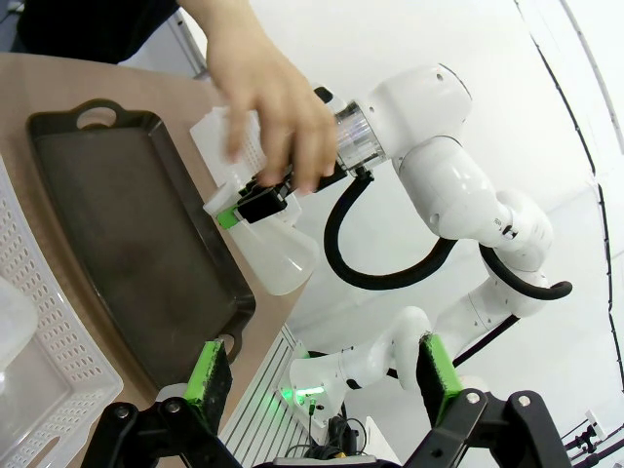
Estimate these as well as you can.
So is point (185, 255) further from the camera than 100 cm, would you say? No.
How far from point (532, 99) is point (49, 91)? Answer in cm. 158.7 cm.
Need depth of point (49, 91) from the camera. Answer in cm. 35.7 cm.
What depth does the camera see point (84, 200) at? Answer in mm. 371 mm.
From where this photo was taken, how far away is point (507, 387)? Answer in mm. 1690 mm.
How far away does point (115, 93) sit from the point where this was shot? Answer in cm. 49.3 cm.
